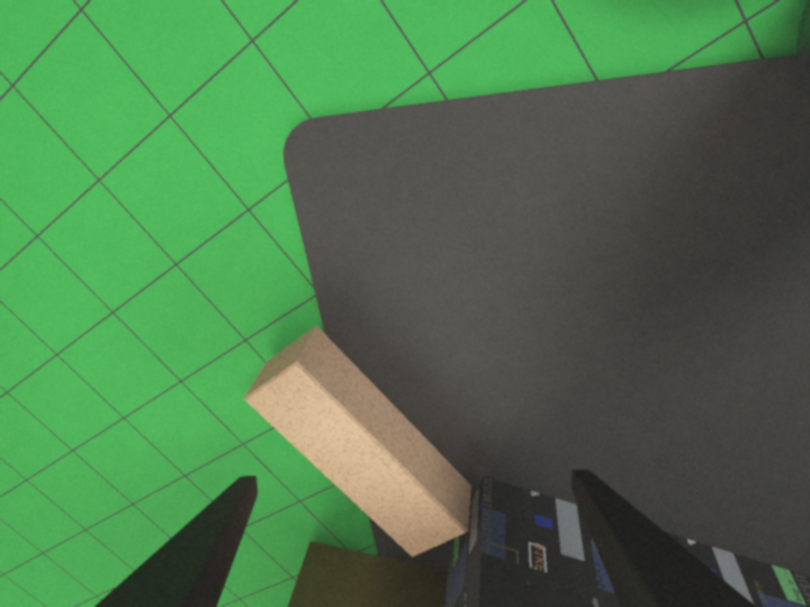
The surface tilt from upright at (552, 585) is 0°.
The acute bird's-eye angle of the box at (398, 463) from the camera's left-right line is 50°.
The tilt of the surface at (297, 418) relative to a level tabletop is 0°.
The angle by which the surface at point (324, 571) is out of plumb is 0°.
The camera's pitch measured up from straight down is 29°.
